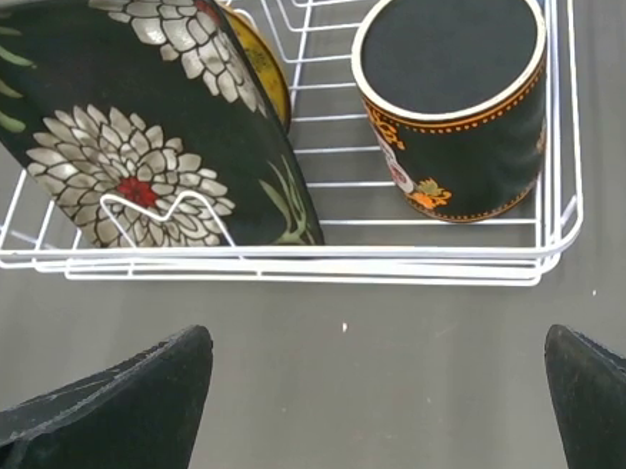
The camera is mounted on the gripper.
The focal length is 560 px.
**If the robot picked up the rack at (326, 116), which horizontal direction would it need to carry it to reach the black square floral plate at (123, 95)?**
left

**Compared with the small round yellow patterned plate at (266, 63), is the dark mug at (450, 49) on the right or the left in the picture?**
right

